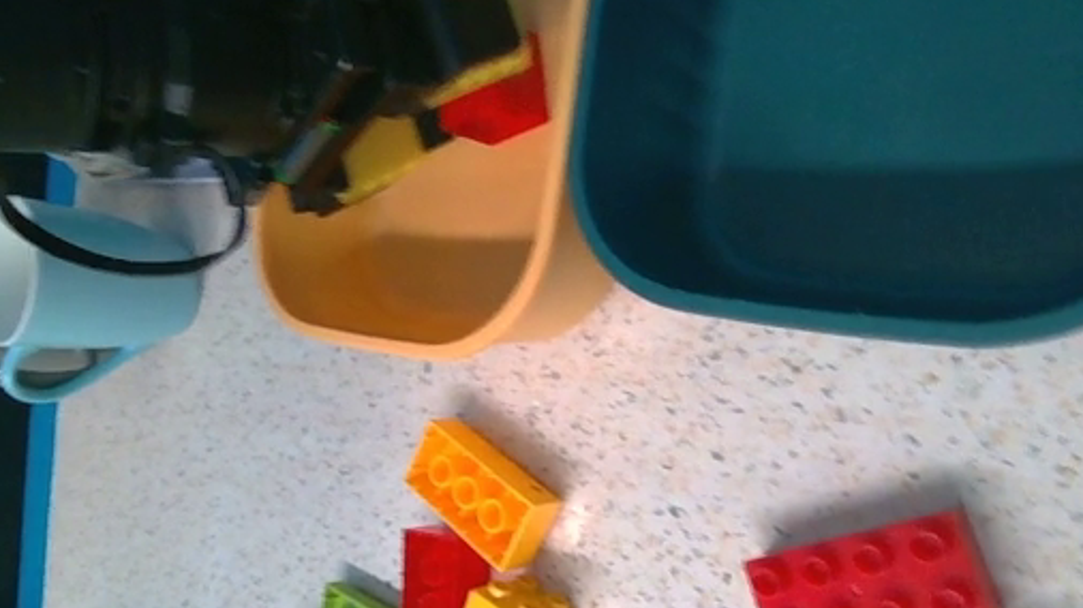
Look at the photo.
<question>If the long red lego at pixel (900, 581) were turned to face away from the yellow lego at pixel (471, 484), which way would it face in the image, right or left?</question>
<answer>right</answer>
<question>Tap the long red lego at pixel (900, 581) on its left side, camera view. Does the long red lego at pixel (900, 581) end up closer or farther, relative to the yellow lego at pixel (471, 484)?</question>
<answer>farther</answer>
